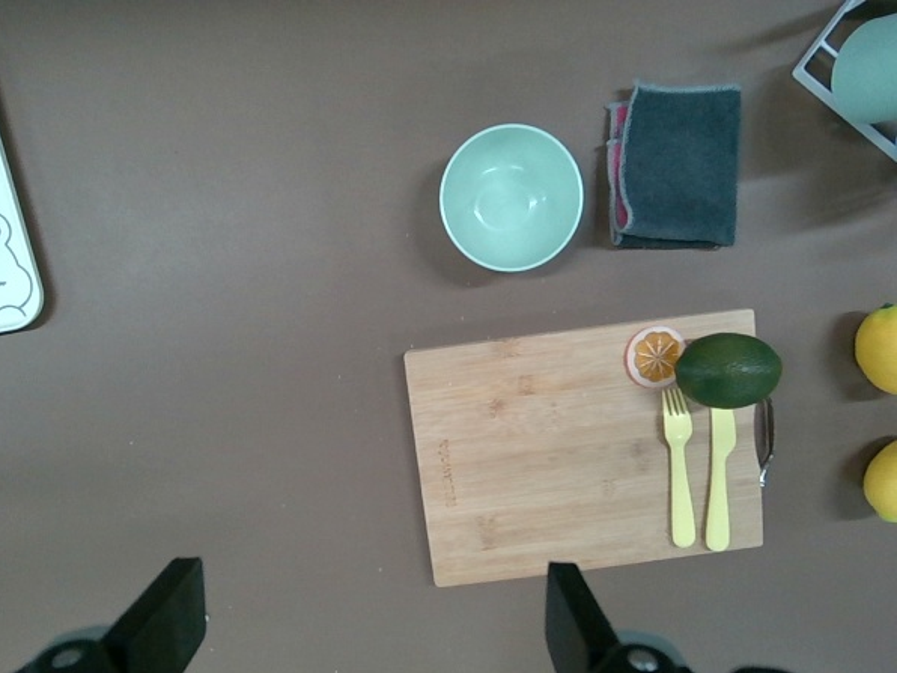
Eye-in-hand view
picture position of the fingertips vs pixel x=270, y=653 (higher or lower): higher
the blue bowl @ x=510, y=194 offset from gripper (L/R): right: 0.096 m
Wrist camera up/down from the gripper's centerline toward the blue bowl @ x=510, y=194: up
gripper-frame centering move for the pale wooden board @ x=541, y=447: right: 0.130 m, down: 0.065 m
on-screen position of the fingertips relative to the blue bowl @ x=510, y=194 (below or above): below
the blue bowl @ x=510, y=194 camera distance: 0.518 m
